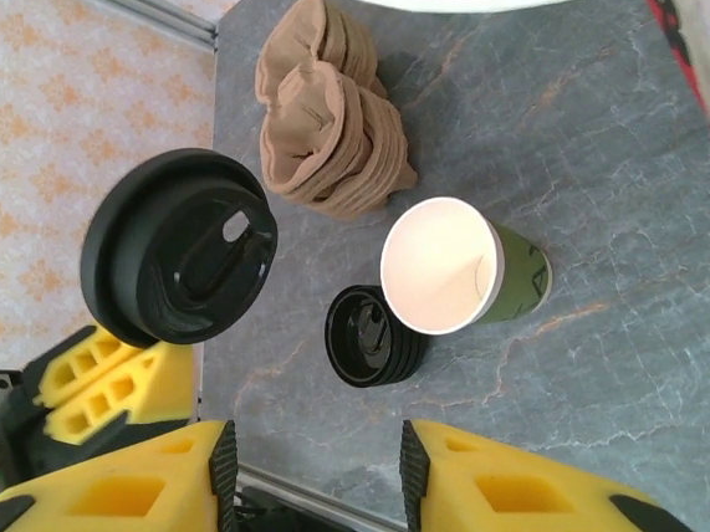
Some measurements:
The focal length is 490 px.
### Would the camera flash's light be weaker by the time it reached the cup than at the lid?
yes

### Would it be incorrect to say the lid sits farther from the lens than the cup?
yes

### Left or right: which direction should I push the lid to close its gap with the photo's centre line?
right

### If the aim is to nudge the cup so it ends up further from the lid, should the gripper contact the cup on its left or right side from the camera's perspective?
left

